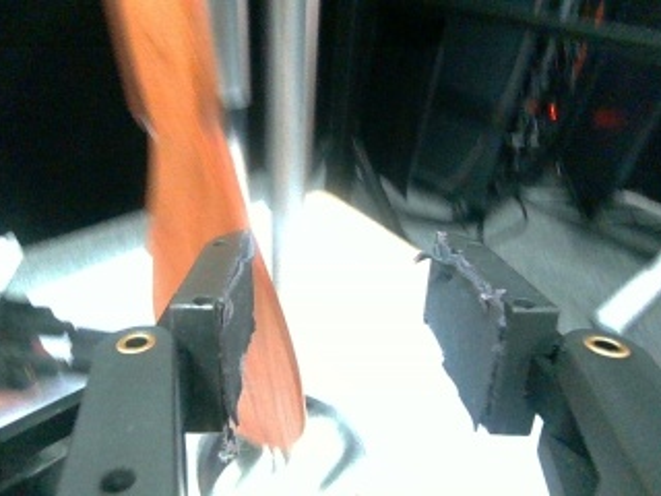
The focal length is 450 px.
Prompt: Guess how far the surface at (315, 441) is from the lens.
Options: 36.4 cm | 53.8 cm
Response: 36.4 cm

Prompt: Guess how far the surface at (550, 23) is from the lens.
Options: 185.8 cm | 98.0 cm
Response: 98.0 cm

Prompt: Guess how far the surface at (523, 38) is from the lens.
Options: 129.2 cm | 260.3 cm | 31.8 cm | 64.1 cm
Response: 129.2 cm

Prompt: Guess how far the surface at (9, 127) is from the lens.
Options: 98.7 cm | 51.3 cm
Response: 98.7 cm

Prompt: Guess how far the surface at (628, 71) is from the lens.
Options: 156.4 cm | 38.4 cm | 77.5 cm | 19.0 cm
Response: 156.4 cm

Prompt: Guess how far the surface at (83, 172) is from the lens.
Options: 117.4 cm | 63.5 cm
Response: 117.4 cm

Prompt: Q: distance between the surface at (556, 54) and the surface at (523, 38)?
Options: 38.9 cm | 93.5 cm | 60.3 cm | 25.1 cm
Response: 60.3 cm

